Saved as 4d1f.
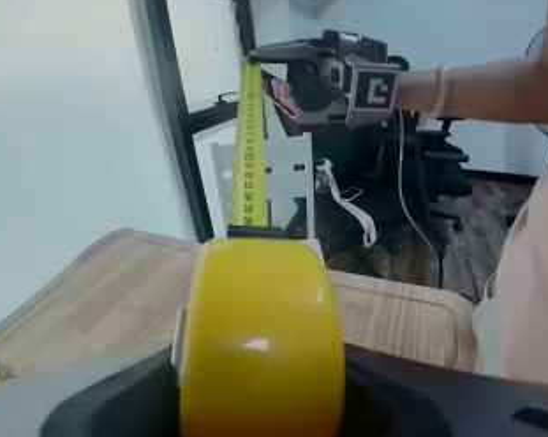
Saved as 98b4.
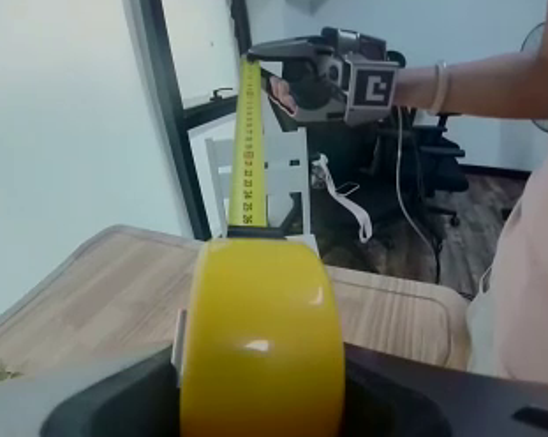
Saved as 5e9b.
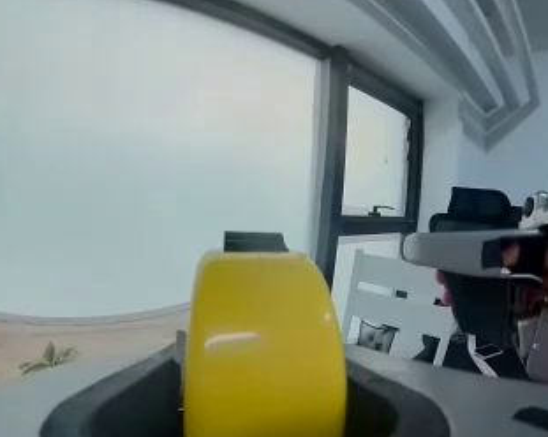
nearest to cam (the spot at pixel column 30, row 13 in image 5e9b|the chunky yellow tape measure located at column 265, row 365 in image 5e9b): the chunky yellow tape measure located at column 265, row 365 in image 5e9b
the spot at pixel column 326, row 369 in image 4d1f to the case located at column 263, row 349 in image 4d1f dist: 0.7 inches
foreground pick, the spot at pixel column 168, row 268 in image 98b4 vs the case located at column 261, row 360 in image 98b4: the case located at column 261, row 360 in image 98b4
